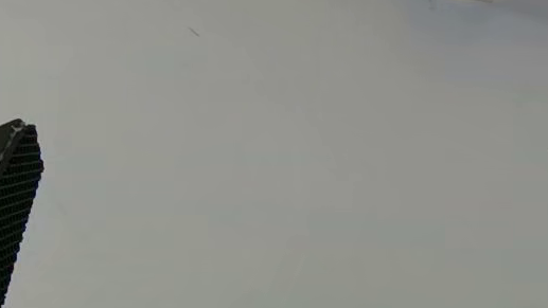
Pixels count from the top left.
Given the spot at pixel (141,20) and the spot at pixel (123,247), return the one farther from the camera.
the spot at pixel (141,20)

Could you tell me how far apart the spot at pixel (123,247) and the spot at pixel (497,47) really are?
29 cm

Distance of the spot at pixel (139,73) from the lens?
38 cm

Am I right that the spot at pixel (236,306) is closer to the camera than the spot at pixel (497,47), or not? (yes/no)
yes

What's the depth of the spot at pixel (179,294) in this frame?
26 cm

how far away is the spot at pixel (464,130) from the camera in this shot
38 cm

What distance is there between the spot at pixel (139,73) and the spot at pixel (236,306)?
16 cm

